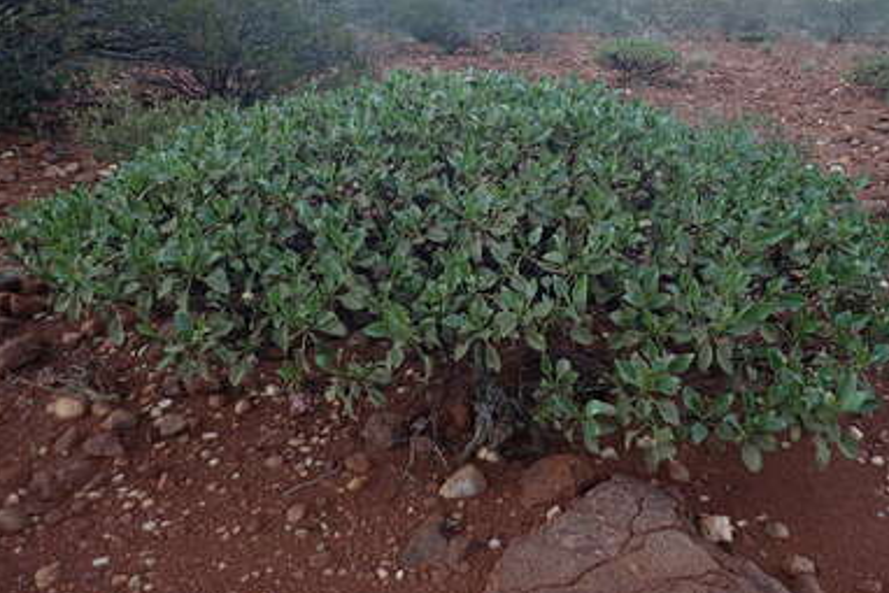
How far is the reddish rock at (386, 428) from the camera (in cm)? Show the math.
Opposite edges: (362, 430), (405, 430)
Physical size ~ 12.6 cm
Size in pixels = 405 - 362 = 43 px
Focal length ~ 750 px
Depth = focal length * physical size / size in pixels = 750 * 12.6 / 43 = 219.8 cm
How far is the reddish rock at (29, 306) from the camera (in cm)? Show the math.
Opposite edges: (6, 306), (47, 306)
Physical size ~ 15.3 cm
Size in pixels = 47 - 6 = 41 px
Depth = focal length * physical size / size in pixels = 750 * 15.3 / 41 = 279.9 cm
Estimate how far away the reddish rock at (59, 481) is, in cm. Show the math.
Opposite edges: (30, 494), (97, 462)
Physical size ~ 20.6 cm
Size in pixels = sqrt((97 - 30)**2 + (494 - 462)**2) = 74 px
Depth = focal length * physical size / size in pixels = 750 * 20.6 / 74 = 208.8 cm
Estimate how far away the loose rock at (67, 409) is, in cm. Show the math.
Opposite edges: (47, 410), (87, 405)
Physical size ~ 12.7 cm
Size in pixels = sqrt((87 - 47)**2 + (410 - 405)**2) = 40 px
Depth = focal length * physical size / size in pixels = 750 * 12.7 / 40 = 238.1 cm
